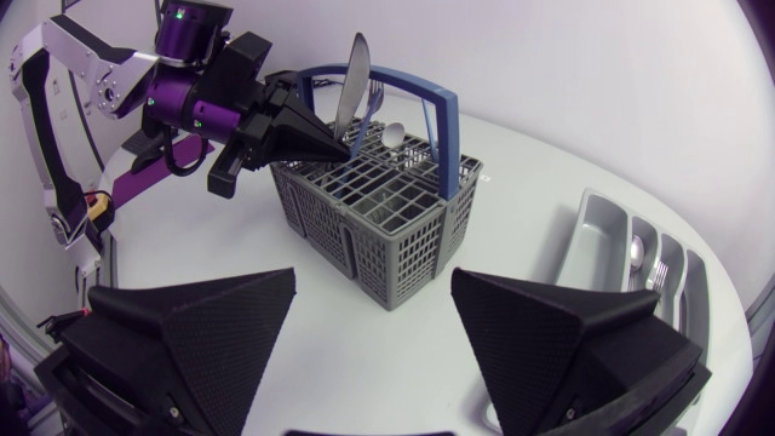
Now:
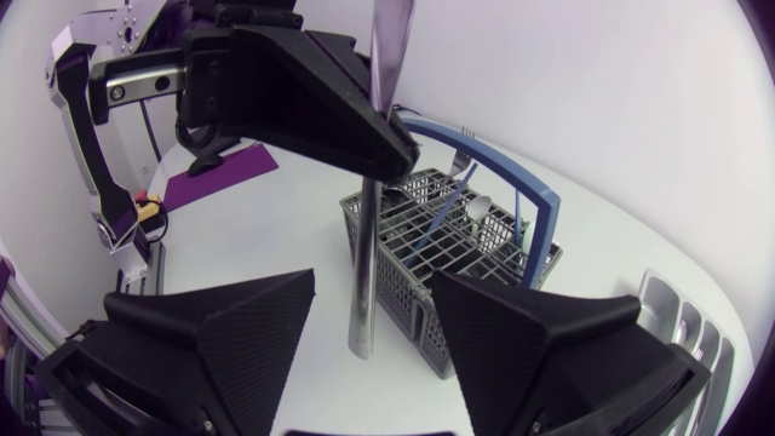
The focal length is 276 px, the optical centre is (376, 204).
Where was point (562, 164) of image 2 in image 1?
[490, 112]
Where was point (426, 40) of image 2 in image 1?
[350, 14]
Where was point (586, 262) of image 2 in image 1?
[522, 192]
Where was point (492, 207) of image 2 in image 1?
[406, 137]
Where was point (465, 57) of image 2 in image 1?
[387, 25]
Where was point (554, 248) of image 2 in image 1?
[471, 161]
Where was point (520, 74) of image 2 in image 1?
[440, 34]
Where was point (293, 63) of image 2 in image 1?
moved
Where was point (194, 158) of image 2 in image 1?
[135, 156]
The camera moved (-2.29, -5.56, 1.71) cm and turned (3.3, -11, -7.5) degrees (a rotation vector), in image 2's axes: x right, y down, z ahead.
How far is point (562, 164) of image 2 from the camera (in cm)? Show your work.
In image 1: (490, 112)
Lens distortion: too large to triangulate
Estimated depth ≈ 58.5 cm
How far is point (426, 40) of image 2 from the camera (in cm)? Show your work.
In image 1: (350, 14)
Lens distortion: too large to triangulate
Estimated depth ≈ 80.7 cm
